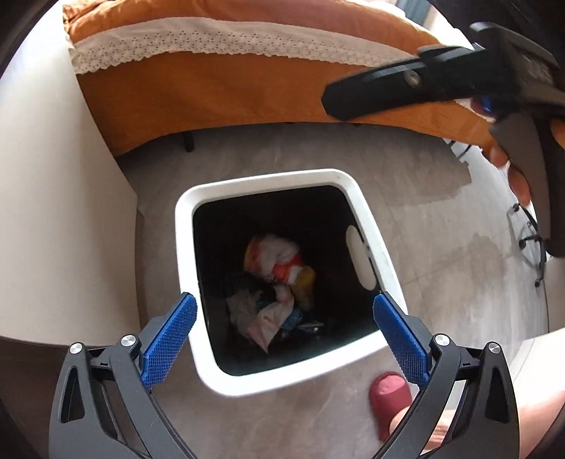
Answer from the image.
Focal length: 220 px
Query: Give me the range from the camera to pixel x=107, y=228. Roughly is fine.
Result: Around 0.28 m
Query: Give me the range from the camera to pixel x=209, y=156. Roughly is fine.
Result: Around 0.61 m
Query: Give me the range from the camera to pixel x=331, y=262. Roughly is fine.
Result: Around 0.33 m
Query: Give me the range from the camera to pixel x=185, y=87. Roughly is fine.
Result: Around 0.35 m
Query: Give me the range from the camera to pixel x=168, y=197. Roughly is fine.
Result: Around 0.53 m
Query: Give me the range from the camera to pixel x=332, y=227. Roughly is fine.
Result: Around 0.30 m
